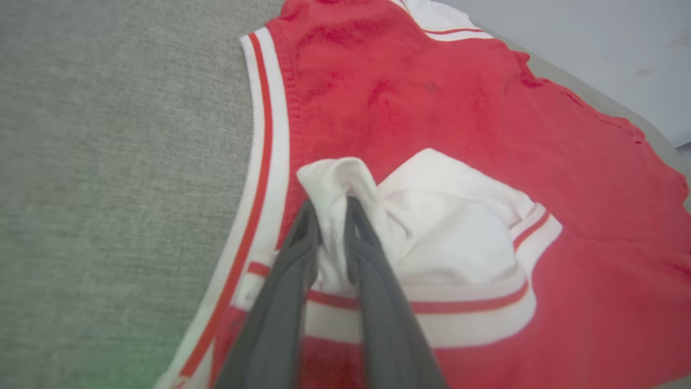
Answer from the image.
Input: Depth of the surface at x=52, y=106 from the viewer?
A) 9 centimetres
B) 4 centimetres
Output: A)
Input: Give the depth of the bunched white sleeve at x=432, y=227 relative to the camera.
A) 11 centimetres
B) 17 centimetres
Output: A)
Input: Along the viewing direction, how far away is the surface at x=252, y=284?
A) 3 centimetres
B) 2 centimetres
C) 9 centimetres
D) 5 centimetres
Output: C)
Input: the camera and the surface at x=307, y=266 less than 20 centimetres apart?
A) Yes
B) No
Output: A)
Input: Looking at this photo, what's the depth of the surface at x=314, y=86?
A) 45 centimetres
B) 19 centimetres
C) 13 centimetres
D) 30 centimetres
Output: C)
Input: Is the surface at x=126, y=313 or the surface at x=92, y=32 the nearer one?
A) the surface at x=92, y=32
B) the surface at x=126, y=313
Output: B)
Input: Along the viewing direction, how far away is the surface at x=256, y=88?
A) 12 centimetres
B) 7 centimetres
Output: A)
